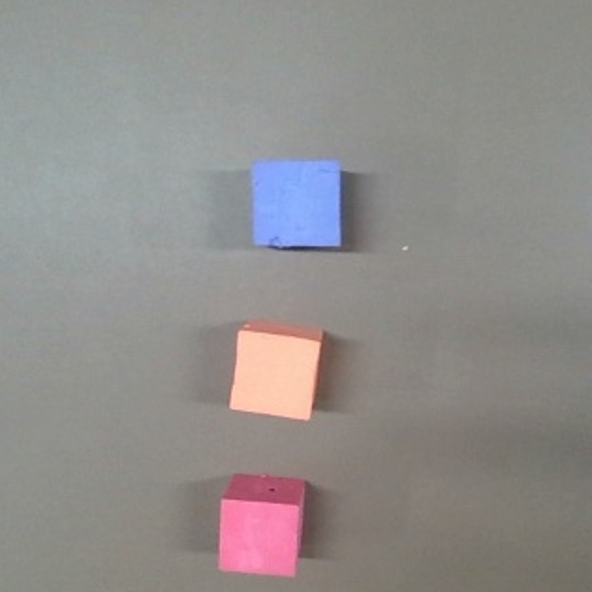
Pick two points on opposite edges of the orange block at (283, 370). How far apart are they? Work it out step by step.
Real size ≈ 6.3 cm
Edge pixels: (233, 363), (319, 376)
Apparent size = sqrt((319 - 233)^2 + (376 - 363)^2) = 87 px
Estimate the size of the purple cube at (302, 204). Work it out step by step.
Real size ≈ 6.5 cm
Edge pixels: (250, 204), (342, 204)
Apparent size = 342 - 250 = 92 px
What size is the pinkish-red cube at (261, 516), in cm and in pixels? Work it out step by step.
Real size ≈ 7.8 cm
Edge pixels: (257, 573), (264, 476)
Apparent size = sqrt((264 - 257)^2 + (573 - 476)^2) = 97 px
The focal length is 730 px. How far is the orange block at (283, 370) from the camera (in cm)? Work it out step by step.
Distance from the camera = focal length * real size / apparent size = 730 * 6.3 / 87 = 52.9 cm
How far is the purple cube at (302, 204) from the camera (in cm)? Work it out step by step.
Distance from the camera = focal length * real size / apparent size = 730 * 6.5 / 92 = 51.6 cm
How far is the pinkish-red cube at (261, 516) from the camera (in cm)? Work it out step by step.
Distance from the camera = focal length * real size / apparent size = 730 * 7.8 / 97 = 58.7 cm
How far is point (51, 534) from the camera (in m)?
0.623
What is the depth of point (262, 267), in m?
0.579
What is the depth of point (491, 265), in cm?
57.4
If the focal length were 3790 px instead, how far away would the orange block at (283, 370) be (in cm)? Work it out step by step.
Distance from the camera = focal length * real size / apparent size = 3790 * 6.3 / 87 = 274.4 cm
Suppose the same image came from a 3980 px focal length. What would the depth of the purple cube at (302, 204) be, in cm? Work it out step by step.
Distance from the camera = focal length * real size / apparent size = 3980 * 6.5 / 92 = 281.2 cm
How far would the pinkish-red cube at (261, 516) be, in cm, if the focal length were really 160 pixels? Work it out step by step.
Distance from the camera = focal length * real size / apparent size = 160 * 7.8 / 97 = 12.9 cm
